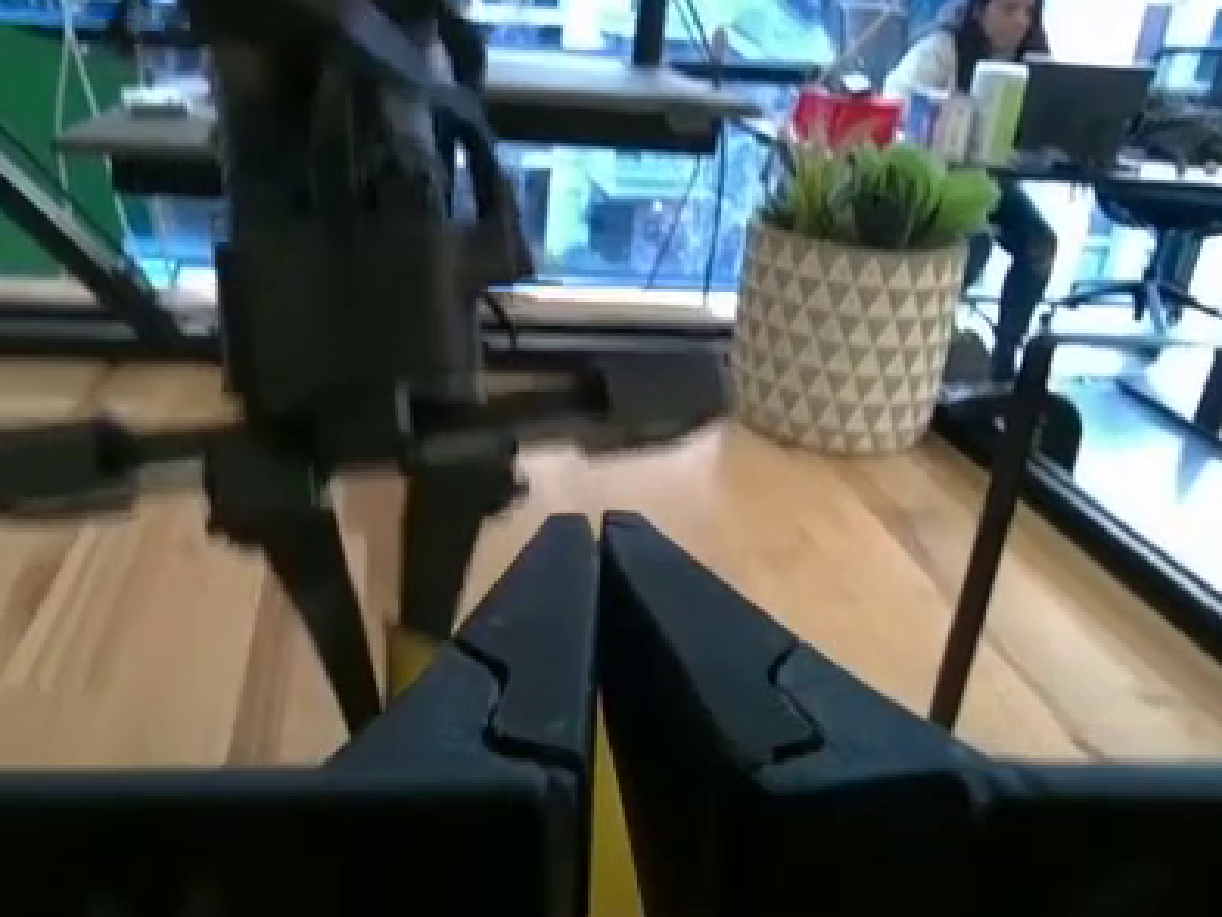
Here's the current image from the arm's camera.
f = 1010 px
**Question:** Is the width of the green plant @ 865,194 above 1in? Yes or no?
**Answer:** yes

